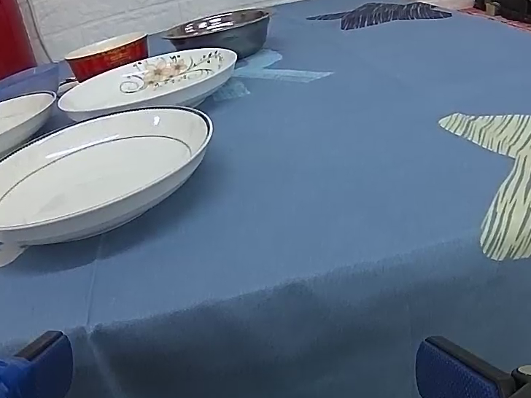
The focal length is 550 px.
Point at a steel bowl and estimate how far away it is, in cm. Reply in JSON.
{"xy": [240, 30], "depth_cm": 60.1}
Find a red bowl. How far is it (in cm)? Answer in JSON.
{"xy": [118, 50], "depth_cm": 59.2}
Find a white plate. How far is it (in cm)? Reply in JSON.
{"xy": [94, 175], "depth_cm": 37.9}
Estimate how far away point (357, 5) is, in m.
0.857
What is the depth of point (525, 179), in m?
0.267
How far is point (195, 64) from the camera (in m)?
0.575
